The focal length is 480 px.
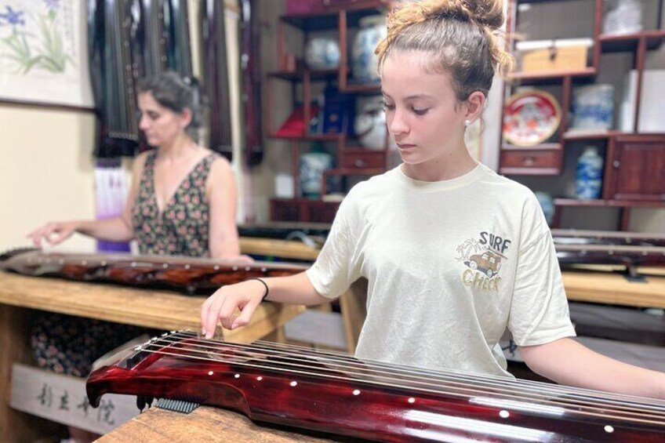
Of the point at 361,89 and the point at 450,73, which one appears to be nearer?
the point at 450,73

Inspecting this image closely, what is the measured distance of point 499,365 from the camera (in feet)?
2.87

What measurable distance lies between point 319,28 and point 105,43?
162 cm

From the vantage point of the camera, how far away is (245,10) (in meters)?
2.97

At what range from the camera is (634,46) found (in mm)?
2539

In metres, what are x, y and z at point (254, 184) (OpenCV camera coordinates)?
(-0.52, -0.25, 3.23)

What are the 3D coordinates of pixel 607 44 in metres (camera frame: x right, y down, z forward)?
(1.43, -0.93, 2.52)

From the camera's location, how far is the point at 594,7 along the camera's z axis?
8.69 feet

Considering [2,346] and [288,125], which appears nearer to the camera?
[2,346]

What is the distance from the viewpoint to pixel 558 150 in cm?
254

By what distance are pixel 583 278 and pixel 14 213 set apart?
200 cm

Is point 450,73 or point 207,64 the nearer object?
point 450,73

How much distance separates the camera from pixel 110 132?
2035mm

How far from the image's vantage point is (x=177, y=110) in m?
1.78

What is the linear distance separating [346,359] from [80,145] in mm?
1745

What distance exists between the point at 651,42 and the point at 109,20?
104 inches

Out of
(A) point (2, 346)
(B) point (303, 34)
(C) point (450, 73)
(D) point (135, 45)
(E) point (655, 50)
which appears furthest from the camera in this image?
(B) point (303, 34)

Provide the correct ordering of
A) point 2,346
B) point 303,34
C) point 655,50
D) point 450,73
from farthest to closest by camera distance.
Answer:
point 303,34 → point 655,50 → point 2,346 → point 450,73

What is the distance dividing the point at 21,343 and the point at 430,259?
1544 mm

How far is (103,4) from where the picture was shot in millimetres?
2006

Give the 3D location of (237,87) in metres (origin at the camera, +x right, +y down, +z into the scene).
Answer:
(-0.59, -0.84, 3.01)

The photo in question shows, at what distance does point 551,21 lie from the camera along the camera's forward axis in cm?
279

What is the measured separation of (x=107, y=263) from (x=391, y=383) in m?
1.07
